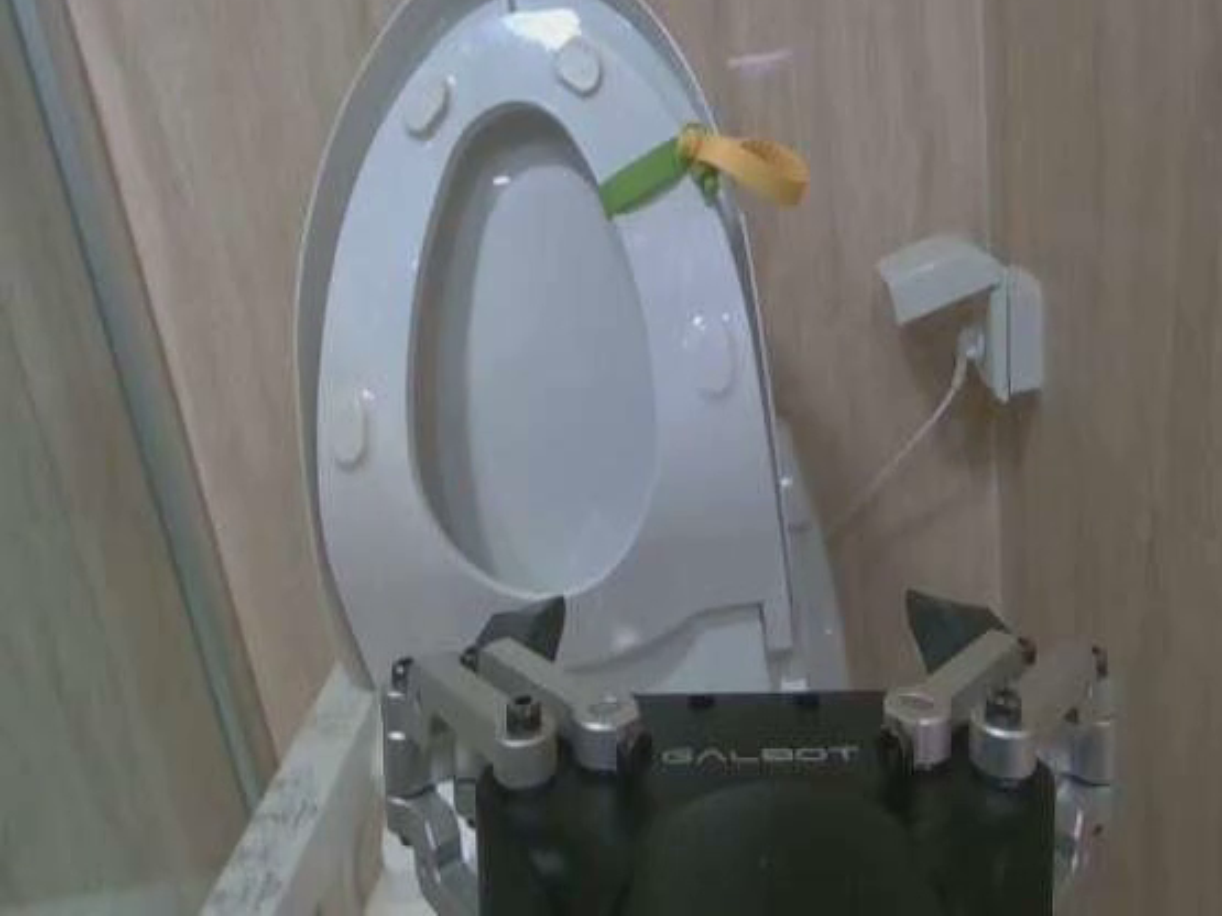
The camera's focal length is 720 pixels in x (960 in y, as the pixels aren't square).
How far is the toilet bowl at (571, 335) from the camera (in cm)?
57.6
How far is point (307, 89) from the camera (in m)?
0.852
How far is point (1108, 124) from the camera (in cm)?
58.3
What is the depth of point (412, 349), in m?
0.575
